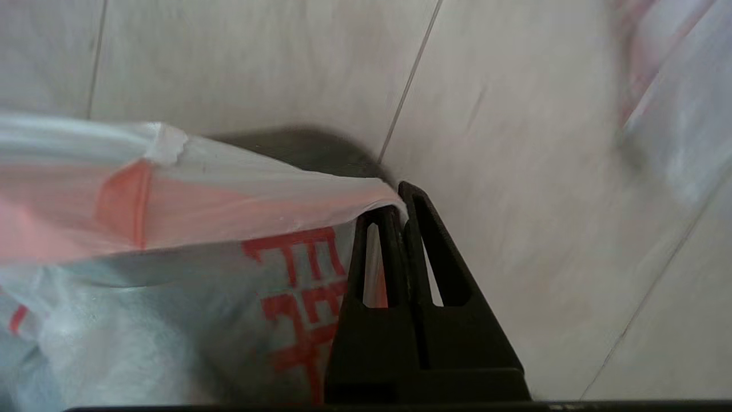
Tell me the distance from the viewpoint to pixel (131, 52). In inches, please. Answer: 13.6
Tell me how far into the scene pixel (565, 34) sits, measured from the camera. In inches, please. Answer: 11.2
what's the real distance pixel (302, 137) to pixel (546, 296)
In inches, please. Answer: 10.9
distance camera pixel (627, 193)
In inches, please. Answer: 12.4
